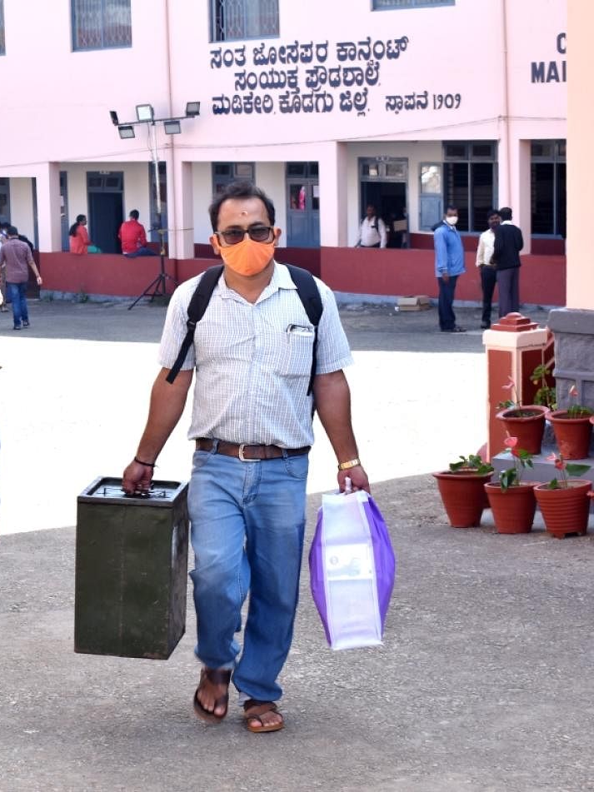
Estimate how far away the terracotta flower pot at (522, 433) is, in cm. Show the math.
Edge pixels: (529, 405), (528, 455)
True size ≈ 28.9 cm
Apparent size = √((529 − 528)² + (455 − 405)²) = 50 px
Focal length ≈ 1600 px
Depth = focal length × true size / apparent size = 1600 × 28.9 / 50 = 924.8 cm
